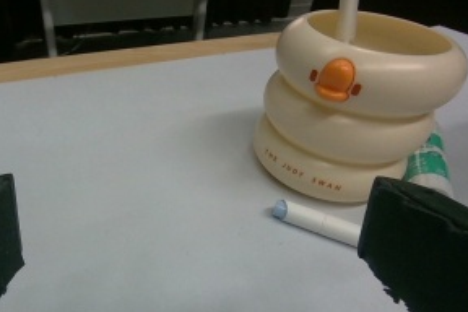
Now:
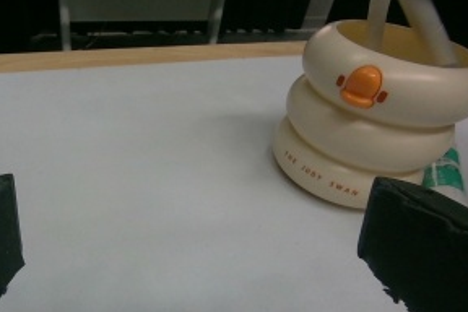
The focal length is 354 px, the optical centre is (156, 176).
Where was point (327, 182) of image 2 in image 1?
[309, 179]
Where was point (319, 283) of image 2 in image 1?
[305, 284]
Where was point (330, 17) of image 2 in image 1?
[314, 4]
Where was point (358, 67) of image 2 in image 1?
[330, 60]
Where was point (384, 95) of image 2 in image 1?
[358, 87]
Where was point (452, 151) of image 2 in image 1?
[434, 137]
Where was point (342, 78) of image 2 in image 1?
[314, 73]
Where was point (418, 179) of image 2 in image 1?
[401, 168]
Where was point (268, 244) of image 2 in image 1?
[253, 246]
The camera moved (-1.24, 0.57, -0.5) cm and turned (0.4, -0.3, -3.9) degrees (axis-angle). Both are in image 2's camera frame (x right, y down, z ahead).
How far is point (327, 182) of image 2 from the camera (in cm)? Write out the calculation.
Same point in image 1: (309, 179)
Lens distortion: small
Without the rotation = (309, 179) rotated by (-0.4, 0.3, 3.9) degrees = (311, 192)
Shift in x = 311 - 327 = -16 px
Pixels from centre = 311 - 156 = 155 px
Depth = (focal length * move right - pixels from centre * move ahead) / shift = (354 * (-1.24) - 155 * (-0.5)) / (-16) = (-438.96 - (-77.5)) / (-16) = -361.46 / (-16) = 22.6 cm
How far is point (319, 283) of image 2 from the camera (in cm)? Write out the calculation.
Same point in image 1: (305, 284)
Lens distortion: small
Without the rotation = (305, 284) rotated by (-0.4, 0.3, 3.9) degrees = (300, 297)
Shift in x = 300 - 319 = -19 px
Pixels from centre = 300 - 156 = 144 px
Depth = (focal length * move right - pixels from centre * move ahead) / shift = (354 * (-1.24) - 144 * (-0.5)) / (-19) = (-438.96 - (-72)) / (-19) = -366.96 / (-19) = 19.3 cm
